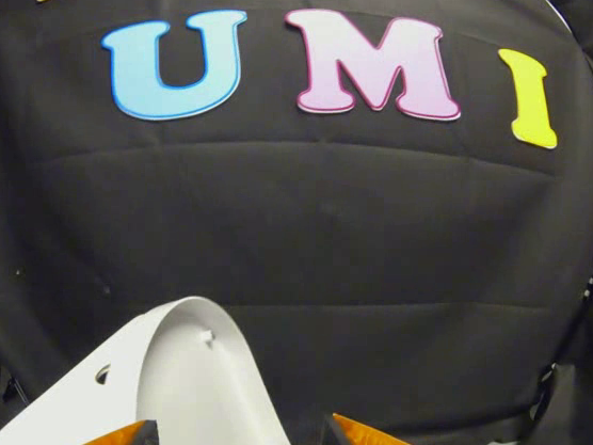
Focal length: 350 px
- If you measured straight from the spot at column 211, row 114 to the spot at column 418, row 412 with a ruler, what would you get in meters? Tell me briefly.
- Close to 0.970 meters.
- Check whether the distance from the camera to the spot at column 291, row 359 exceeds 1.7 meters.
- no
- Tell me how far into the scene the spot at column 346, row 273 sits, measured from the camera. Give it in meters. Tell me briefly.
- It's about 0.717 meters away.
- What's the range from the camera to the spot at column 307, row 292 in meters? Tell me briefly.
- Roughly 0.719 meters from the viewpoint.
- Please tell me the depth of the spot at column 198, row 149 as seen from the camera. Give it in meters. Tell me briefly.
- Looks like 0.676 meters.
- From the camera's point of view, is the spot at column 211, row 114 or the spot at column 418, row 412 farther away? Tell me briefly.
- I think the spot at column 418, row 412.
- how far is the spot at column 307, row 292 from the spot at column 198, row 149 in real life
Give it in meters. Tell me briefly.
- 0.405 meters
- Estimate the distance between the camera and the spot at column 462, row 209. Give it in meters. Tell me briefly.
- 0.708 meters, roughly.
